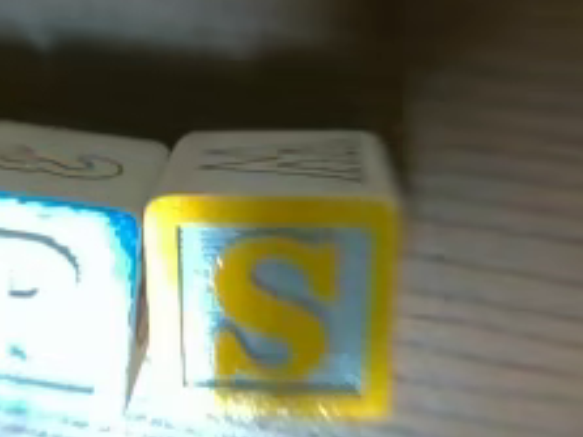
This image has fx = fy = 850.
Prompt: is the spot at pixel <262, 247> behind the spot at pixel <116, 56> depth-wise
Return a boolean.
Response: False

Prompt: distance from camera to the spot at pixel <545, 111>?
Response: Roughly 12.5cm

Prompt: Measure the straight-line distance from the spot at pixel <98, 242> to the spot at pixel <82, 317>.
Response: Roughly 1.0cm

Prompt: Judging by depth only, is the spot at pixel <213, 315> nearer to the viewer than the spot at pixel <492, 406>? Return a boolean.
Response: True

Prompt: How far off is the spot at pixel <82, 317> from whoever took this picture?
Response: Roughly 10.3cm

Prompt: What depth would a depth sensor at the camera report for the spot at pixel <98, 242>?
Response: Roughly 10.0cm

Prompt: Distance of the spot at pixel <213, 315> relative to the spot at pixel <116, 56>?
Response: Roughly 4.4cm

